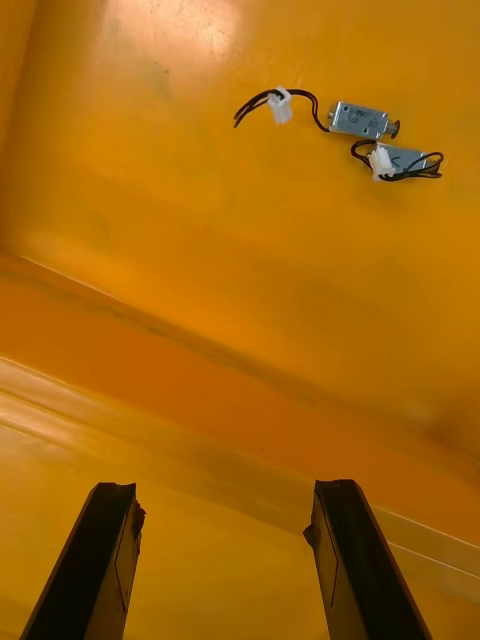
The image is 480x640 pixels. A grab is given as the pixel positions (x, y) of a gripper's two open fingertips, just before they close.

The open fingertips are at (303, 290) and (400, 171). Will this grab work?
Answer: No

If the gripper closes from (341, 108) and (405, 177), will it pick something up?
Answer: No

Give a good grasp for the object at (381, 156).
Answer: [[339, 181], [411, 102]]

